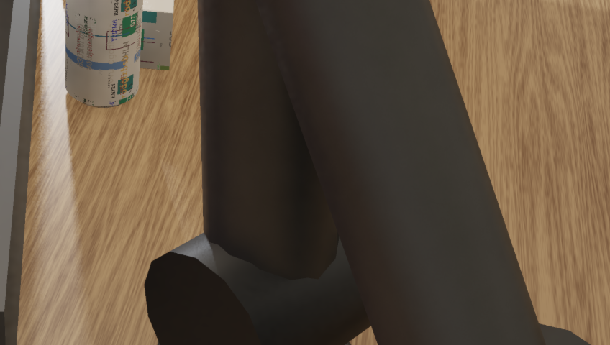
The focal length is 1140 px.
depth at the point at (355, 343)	0.834 meters.
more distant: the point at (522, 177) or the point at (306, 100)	The point at (522, 177).
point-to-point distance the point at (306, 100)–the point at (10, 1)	0.666 meters.
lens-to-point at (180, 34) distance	1.132 meters.
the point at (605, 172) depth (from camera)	1.045 meters.
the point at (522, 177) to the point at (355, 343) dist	0.272 meters.
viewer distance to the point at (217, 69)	0.602 meters.
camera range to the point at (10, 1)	1.133 meters.
